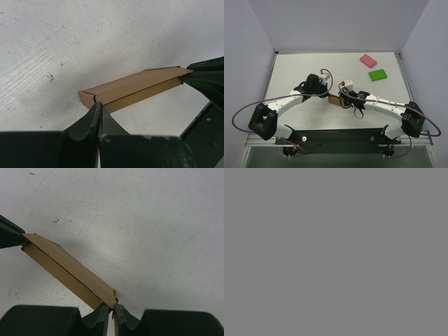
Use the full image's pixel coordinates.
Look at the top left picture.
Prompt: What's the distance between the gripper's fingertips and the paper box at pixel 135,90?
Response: That's about 4.8 cm.

